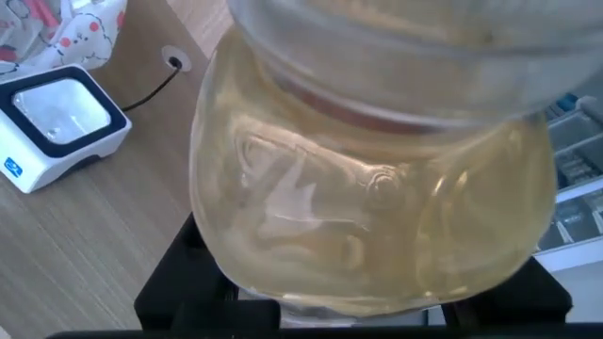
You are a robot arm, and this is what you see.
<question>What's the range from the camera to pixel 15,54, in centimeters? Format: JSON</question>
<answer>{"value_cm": 35.4}</answer>
